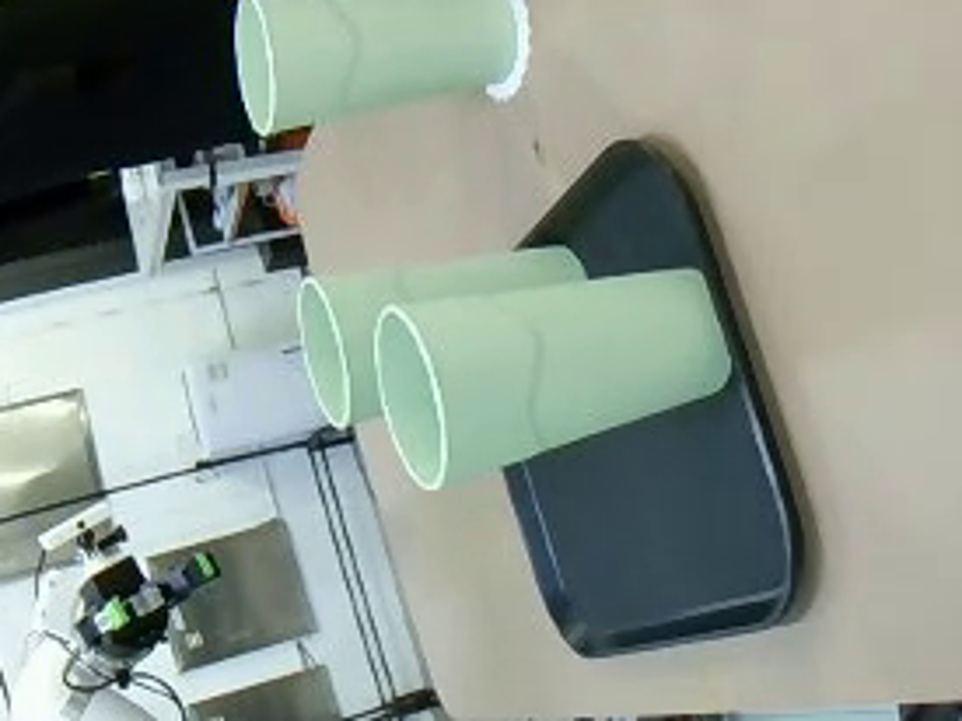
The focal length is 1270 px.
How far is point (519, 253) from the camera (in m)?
0.725
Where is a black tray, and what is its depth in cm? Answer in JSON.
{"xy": [655, 523], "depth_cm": 73.8}
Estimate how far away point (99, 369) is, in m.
4.232
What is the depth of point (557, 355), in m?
0.564
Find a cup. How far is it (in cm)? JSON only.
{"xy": [508, 376], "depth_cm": 55.0}
